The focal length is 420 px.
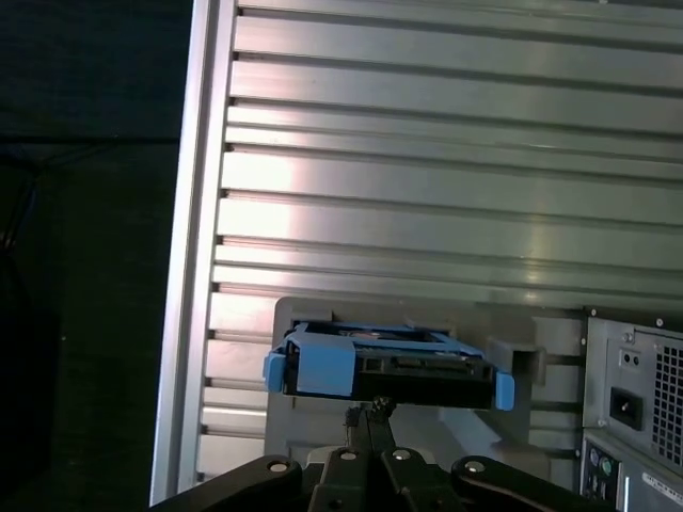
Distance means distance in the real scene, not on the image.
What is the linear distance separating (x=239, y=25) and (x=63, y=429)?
1.24 meters

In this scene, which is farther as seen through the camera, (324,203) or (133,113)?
(133,113)

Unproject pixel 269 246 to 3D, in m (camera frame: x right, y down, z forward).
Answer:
(-0.061, -0.012, 0.357)

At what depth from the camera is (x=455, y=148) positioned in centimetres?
36.1

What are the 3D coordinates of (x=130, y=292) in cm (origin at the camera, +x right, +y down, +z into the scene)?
(-58.6, 8.9, 116.6)

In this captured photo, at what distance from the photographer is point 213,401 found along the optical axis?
0.35 m

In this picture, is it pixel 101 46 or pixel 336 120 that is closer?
pixel 336 120

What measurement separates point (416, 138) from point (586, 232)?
0.549ft

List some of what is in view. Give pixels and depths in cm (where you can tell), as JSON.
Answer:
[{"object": "grey holder", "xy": [294, 320]}, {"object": "slatted metal counter", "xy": [428, 160], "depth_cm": 36.0}]

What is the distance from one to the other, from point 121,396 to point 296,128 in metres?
1.09

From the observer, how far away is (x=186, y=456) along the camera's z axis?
350 millimetres

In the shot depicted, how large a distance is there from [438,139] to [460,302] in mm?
141

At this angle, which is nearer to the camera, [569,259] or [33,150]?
[569,259]

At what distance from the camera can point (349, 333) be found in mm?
298

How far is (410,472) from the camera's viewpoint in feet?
0.34

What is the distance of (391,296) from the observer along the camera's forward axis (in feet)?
1.17

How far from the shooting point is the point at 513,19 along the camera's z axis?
36.3 centimetres

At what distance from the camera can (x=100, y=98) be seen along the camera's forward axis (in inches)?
46.70
